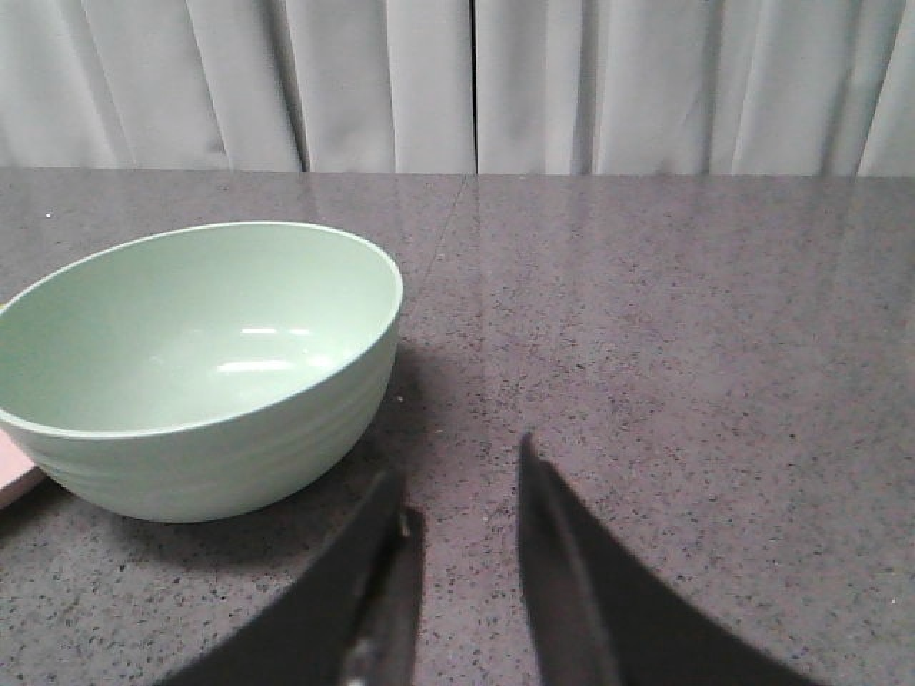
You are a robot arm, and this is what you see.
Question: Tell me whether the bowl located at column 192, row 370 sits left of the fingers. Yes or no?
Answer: yes

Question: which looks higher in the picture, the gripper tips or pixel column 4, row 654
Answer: In the picture, the gripper tips appear higher than pixel column 4, row 654.

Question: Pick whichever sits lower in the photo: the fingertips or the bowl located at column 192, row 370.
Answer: In the photo, the fingertips appear lower than the bowl located at column 192, row 370.

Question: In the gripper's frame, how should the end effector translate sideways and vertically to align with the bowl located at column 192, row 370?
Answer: You'd move 16.2 centimetres left and 10.4 centimetres down.

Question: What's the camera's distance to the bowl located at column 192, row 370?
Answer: 42.6 centimetres from the camera.

